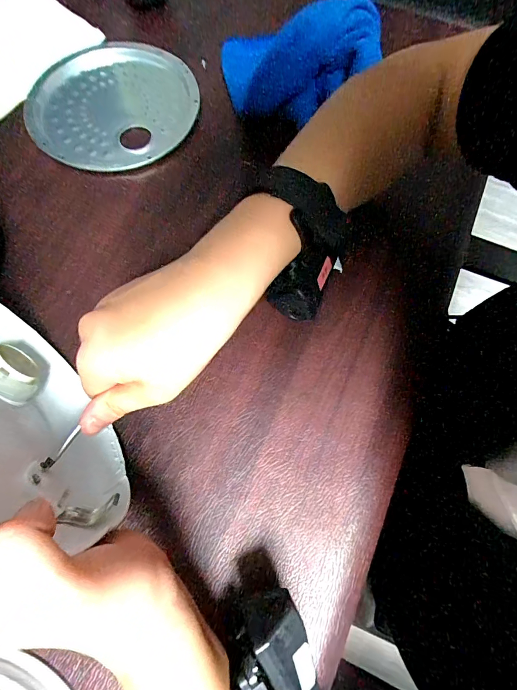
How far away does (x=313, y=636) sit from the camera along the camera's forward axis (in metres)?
0.242

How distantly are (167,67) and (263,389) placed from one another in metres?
0.398

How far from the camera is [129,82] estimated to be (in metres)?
0.416

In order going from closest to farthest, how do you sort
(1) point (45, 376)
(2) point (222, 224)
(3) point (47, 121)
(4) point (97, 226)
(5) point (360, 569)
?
(2) point (222, 224) → (5) point (360, 569) → (1) point (45, 376) → (4) point (97, 226) → (3) point (47, 121)

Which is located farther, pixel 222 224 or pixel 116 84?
pixel 116 84

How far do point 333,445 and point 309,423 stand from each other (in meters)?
0.026

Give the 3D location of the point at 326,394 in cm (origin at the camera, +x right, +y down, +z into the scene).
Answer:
(5.7, 4.1, 29.9)

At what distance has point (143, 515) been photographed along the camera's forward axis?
0.879 ft

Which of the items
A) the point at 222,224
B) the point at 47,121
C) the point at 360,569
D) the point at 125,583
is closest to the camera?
the point at 125,583

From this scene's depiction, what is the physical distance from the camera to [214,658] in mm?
179

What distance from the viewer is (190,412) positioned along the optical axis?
29.2 centimetres

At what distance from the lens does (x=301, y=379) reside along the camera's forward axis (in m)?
0.303

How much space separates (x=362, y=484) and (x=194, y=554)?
0.439 ft

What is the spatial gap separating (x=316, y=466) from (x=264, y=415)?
5.7 cm

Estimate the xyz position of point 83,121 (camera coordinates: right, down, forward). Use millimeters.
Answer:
(-194, -248, 399)

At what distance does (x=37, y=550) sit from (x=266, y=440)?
0.181 meters

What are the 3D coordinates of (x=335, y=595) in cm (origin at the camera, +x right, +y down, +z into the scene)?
(5.4, 17.6, 25.3)

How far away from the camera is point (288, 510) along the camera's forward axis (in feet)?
0.887

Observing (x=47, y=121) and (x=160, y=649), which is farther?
(x=47, y=121)

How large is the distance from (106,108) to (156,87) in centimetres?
6.3

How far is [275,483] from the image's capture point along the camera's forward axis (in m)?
0.276

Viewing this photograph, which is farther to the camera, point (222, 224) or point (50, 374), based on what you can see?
point (50, 374)

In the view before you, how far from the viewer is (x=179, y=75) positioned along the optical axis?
16.41 inches
